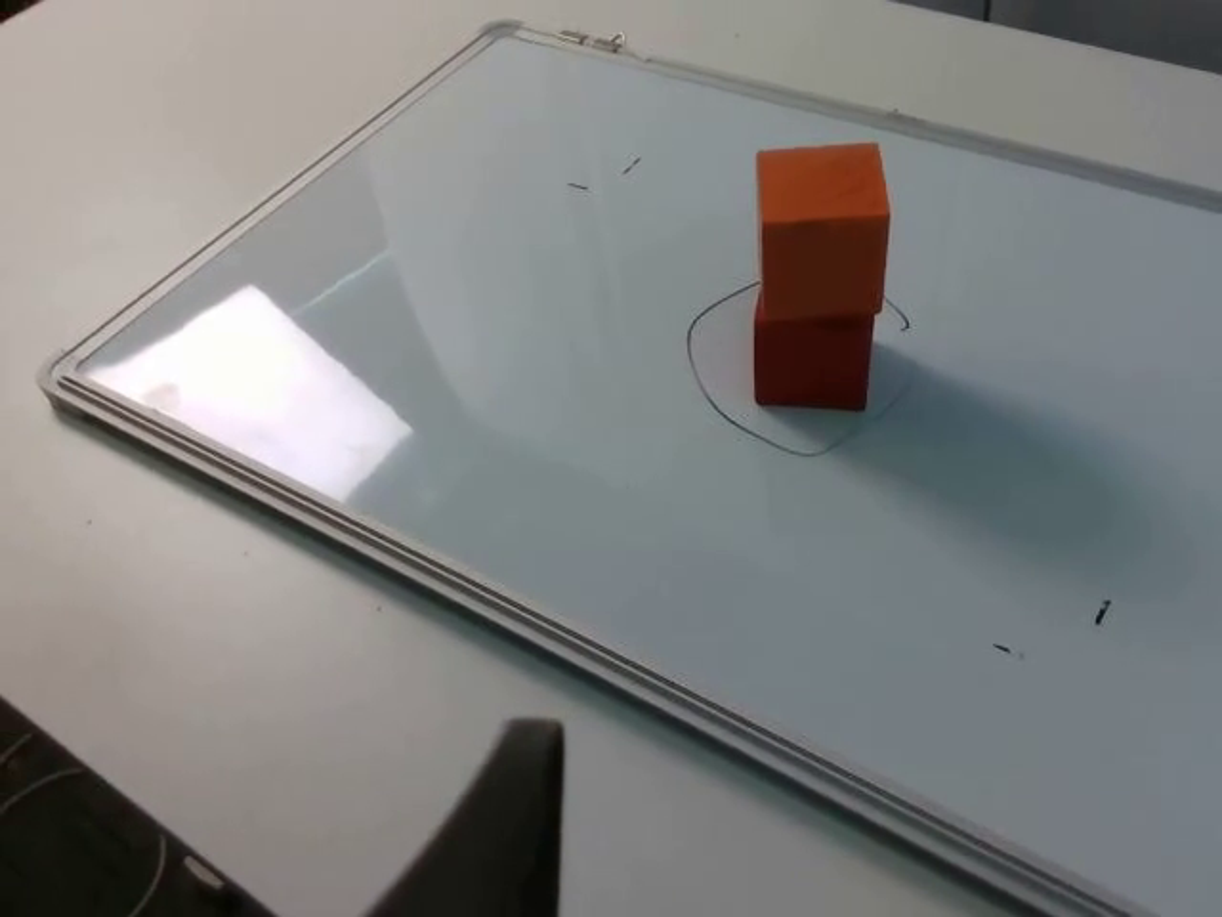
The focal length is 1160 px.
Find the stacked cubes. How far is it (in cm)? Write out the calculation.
Position in the image: (823, 279)
Edges: (818, 407), (823, 145)
Apparent size = sqrt((823 - 818)^2 + (407 - 145)^2) = 262 px
Physical size: about 11.2 cm
Depth = focal length * physical size / apparent size = 1160 * 11.2 / 262 = 49.6 cm
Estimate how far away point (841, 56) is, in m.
0.736
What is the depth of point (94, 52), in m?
0.832
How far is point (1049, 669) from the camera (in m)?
0.427
